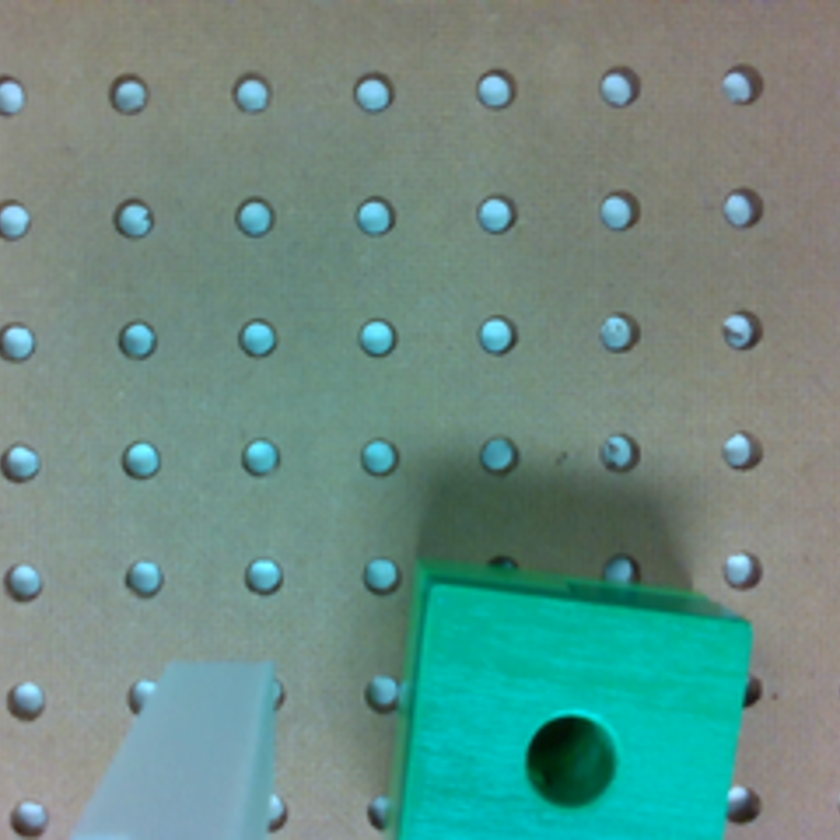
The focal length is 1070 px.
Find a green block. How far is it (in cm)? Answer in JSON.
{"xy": [572, 708], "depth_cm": 19.7}
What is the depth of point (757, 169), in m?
0.224
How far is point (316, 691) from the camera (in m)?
0.229
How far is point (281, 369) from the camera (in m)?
0.225
